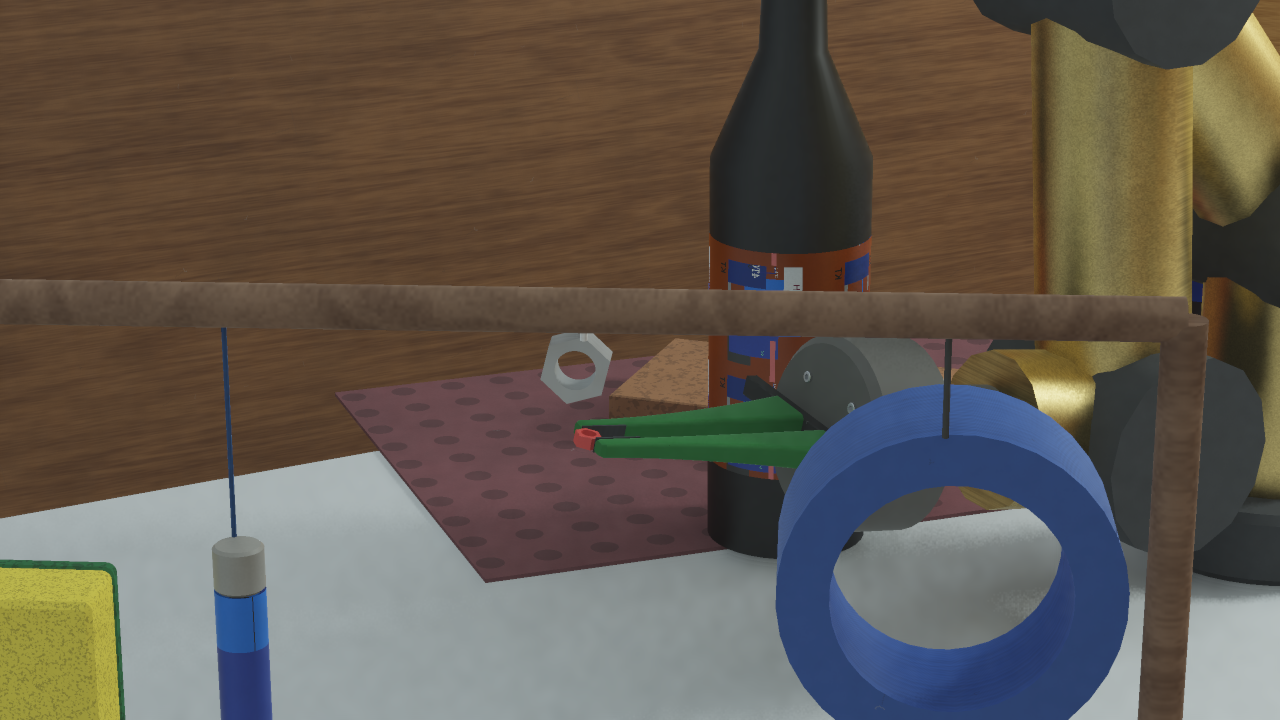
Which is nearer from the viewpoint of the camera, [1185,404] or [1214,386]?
[1185,404]

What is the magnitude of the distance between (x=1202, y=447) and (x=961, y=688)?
1.160 feet

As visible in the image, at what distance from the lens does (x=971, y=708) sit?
86.5 centimetres

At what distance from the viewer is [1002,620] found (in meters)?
1.236

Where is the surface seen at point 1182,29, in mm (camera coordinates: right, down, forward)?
(225, -137, 1141)

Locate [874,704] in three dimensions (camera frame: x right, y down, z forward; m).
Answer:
(0.074, 0.108, 0.865)

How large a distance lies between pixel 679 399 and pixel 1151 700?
611mm

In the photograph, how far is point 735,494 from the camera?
1300 mm

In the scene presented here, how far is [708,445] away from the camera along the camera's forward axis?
3.615 ft

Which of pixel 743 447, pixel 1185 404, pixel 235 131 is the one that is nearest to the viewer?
pixel 1185 404

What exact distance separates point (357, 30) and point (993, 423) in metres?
0.984

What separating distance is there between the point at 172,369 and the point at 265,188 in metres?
0.131

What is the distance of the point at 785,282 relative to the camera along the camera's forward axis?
1258 millimetres

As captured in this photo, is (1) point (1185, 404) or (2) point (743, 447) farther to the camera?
(2) point (743, 447)

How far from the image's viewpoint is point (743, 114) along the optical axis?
1.256 metres

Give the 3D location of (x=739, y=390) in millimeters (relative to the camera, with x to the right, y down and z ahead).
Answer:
(46, 14, 1283)

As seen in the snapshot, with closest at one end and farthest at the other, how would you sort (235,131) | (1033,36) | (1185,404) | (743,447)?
(1185,404)
(743,447)
(1033,36)
(235,131)

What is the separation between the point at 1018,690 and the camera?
0.863 m

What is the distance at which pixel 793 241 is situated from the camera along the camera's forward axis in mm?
1251

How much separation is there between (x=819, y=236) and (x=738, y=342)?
0.065 metres

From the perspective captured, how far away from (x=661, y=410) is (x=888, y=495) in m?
0.603

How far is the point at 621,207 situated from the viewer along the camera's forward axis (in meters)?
1.892
